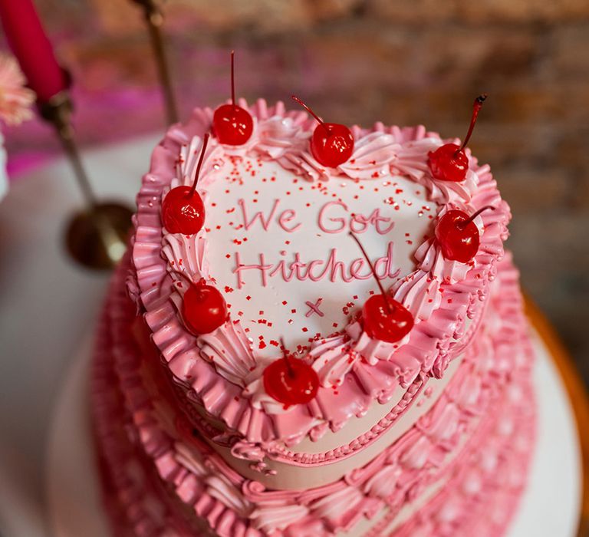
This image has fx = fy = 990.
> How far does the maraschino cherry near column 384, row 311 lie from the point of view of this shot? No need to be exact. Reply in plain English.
The maraschino cherry near column 384, row 311 is at a depth of 44 centimeters.
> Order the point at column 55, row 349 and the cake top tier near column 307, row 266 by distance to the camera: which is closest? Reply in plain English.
Between the point at column 55, row 349 and the cake top tier near column 307, row 266, the one more in the foreground is the cake top tier near column 307, row 266.
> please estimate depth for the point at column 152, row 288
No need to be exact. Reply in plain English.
The depth at the point at column 152, row 288 is 47 centimeters.
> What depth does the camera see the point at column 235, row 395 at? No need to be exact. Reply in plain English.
The camera sees the point at column 235, row 395 at a depth of 44 centimeters.
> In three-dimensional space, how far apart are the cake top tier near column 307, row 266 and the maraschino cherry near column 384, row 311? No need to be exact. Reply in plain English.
Taking depth into account, the cake top tier near column 307, row 266 and the maraschino cherry near column 384, row 311 are 5 centimeters apart.
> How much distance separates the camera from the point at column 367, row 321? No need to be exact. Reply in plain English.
The z-distance from the camera to the point at column 367, row 321 is 44 centimeters.
